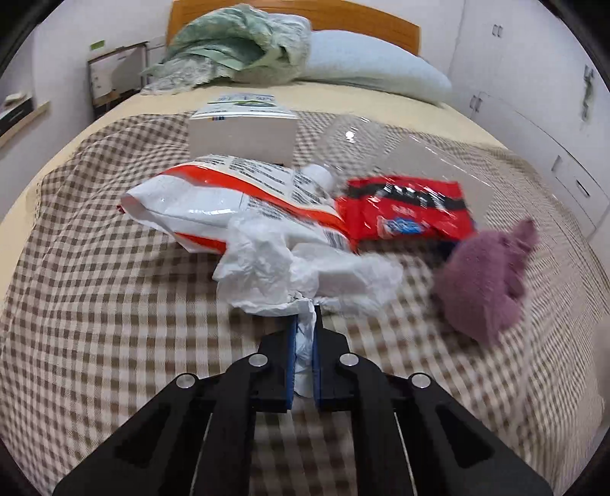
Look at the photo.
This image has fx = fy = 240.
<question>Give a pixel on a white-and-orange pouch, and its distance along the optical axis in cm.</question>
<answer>x=228, y=198, 10 cm</answer>
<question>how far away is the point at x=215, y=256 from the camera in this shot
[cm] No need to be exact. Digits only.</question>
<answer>15</answer>
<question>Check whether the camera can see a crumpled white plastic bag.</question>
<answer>Yes.</answer>
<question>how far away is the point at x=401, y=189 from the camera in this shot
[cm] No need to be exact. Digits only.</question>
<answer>16</answer>
